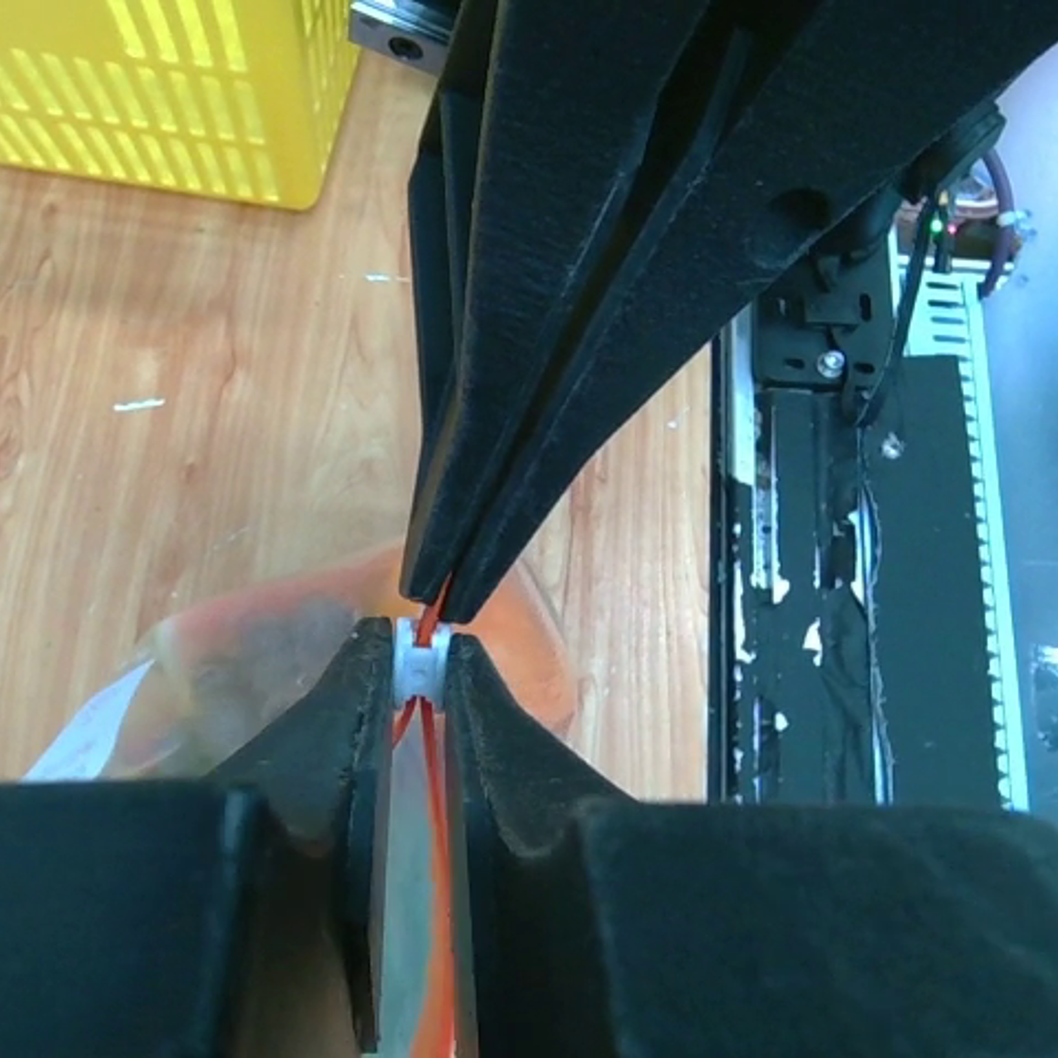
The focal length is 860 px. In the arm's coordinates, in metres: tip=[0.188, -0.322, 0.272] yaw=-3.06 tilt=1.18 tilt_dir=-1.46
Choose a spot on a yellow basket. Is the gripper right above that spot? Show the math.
Yellow basket: pixel (212, 98)
Going straight down, the gripper lands at: (458, 745)
Gap right in the image ≈ -0.108 m
Gap up in the image ≈ 0.268 m
Image right, in the arm's axes = (cos(yaw), sin(yaw)) = (cos(-3.06), sin(-3.06)) = (-0.997, -0.082)
Image up, in the arm's axes = (-sin(yaw), cos(yaw)) = (0.082, -0.997)
Move = gap right × image right + gap up × image up = -0.108 × (-0.997, -0.082) + 0.268 × (0.082, -0.997) = (0.130, -0.258) m
Target = tip + move = (0.188, -0.322) + (0.130, -0.258) = (0.318, -0.580) m
Length of the move = √(0.130² + (-0.258)²) = 0.289 m
Lined up (within 0.02 m)? 0.289 ≥ 0.02, so no
